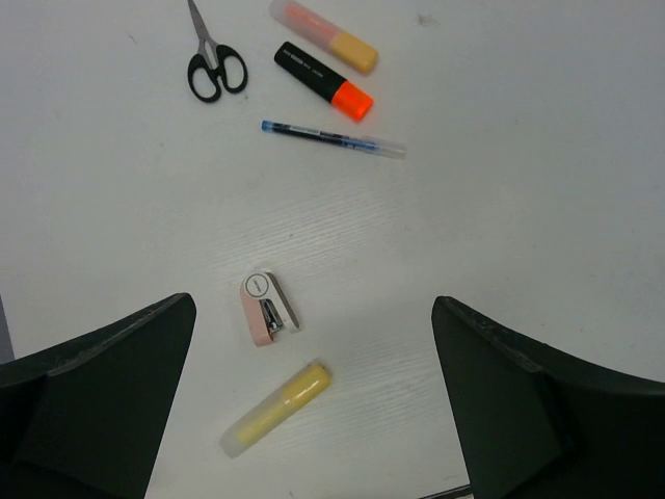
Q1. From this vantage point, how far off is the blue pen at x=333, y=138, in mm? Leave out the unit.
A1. 389

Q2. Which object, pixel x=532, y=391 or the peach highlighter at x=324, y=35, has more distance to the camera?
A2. peach highlighter at x=324, y=35

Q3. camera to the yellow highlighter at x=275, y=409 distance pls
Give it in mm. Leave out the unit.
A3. 369

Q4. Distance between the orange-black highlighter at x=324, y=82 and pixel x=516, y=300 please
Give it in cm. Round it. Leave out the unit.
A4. 27

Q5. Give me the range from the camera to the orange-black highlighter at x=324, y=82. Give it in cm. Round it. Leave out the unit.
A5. 38

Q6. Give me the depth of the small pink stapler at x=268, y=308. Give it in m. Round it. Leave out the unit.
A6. 0.37

